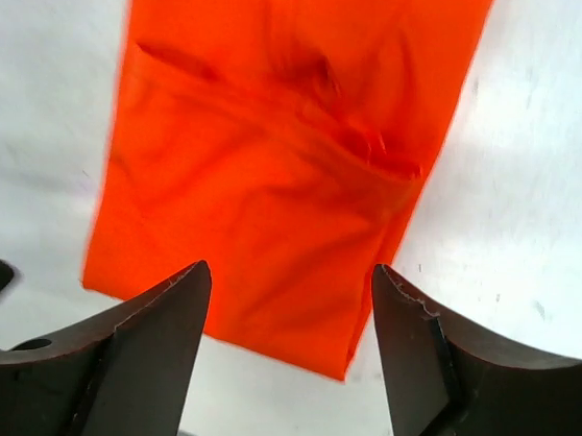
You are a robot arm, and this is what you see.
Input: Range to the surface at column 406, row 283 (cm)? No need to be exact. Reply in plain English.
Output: Relative to the camera, the surface at column 406, row 283 sits at a depth of 12 centimeters.
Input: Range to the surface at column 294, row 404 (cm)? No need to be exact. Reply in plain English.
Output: Relative to the camera, the surface at column 294, row 404 sits at a depth of 32 centimeters.
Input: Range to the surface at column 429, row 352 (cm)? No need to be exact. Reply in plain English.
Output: Relative to the camera, the surface at column 429, row 352 sits at a depth of 8 centimeters.
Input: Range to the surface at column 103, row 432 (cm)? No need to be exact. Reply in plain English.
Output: Relative to the camera, the surface at column 103, row 432 sits at a depth of 7 centimeters.
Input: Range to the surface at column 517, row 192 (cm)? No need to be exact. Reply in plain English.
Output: Relative to the camera, the surface at column 517, row 192 sits at a depth of 25 centimeters.
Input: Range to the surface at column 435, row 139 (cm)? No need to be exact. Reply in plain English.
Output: Relative to the camera, the surface at column 435, row 139 sits at a depth of 25 centimeters.
